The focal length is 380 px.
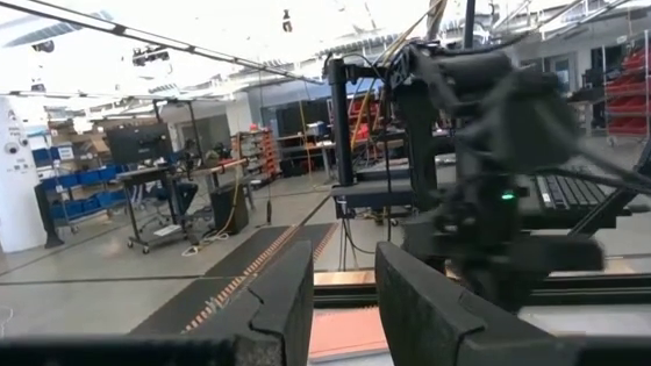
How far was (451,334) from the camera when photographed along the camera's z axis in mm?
61

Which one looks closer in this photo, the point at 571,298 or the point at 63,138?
the point at 571,298

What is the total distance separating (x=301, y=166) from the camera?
5998mm

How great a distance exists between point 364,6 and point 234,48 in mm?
1844

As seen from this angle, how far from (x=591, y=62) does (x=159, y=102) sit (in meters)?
6.03

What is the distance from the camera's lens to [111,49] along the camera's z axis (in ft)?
16.53

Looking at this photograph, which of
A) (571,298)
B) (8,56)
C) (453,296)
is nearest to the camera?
(453,296)

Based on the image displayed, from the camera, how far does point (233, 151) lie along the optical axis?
5532mm

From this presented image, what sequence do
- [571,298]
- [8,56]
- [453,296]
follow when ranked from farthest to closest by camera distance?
[8,56] > [571,298] > [453,296]

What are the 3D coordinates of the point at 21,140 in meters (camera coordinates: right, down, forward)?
(-3.960, -0.563, 4.703)

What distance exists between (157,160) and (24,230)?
2.01 m

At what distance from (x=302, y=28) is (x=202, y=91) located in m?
1.71

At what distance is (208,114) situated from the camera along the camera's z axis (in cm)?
553.0

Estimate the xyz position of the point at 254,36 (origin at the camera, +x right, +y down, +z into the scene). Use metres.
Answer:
(-0.990, -2.017, 5.183)

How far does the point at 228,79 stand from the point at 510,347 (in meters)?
5.90

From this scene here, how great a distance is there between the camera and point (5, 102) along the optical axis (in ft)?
14.83

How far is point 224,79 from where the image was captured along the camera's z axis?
217.83 inches

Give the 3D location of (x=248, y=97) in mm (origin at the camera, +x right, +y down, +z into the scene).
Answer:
(-1174, -1299, 5678)

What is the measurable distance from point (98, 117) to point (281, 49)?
2.82 m

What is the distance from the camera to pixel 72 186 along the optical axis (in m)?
4.94

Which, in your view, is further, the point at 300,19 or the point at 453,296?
the point at 300,19

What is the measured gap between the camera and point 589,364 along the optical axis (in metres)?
0.04
